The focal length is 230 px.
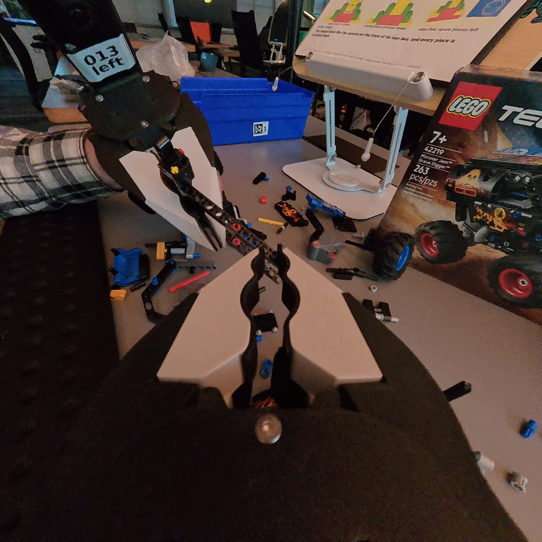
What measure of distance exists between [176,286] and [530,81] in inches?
13.41

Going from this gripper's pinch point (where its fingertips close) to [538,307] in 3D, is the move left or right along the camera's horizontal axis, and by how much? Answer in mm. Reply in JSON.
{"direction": "right", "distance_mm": 280}

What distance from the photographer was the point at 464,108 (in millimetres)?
192

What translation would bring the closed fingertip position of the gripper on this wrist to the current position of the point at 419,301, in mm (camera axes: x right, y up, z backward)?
(171, -50, -110)

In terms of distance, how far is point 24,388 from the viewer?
15.8 centimetres

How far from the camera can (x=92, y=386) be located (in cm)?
16.1

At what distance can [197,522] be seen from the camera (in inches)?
1.48

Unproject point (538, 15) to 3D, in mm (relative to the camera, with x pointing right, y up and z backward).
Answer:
(262, 250, -223)

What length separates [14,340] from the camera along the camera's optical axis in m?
0.180

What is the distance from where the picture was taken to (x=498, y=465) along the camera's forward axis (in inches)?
6.40

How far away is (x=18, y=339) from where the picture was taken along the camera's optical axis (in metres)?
0.181

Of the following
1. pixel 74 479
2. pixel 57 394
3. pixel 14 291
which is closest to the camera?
pixel 74 479

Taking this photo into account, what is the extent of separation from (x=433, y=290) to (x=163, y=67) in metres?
1.009

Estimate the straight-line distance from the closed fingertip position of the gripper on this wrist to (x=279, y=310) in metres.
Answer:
0.106

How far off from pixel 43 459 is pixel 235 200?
0.354 meters

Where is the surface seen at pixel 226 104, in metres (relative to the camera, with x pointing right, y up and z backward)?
(-0.095, 0.359, -0.491)

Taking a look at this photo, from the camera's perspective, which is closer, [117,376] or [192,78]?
[117,376]

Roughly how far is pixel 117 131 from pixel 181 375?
0.202 meters

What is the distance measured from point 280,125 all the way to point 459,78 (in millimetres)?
465

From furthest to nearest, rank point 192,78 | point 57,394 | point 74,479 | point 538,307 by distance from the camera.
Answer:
1. point 192,78
2. point 538,307
3. point 57,394
4. point 74,479

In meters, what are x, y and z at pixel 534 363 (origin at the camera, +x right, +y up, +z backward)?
(0.252, -0.089, -0.218)

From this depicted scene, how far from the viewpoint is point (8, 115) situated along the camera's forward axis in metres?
2.809

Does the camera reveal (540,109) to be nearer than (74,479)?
No

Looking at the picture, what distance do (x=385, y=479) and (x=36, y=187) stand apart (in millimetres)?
390

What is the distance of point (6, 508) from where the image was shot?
11.9 cm

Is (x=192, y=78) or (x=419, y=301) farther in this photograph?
(x=192, y=78)

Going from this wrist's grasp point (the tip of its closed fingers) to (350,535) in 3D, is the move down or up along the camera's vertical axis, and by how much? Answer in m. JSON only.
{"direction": "down", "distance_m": 0.058}
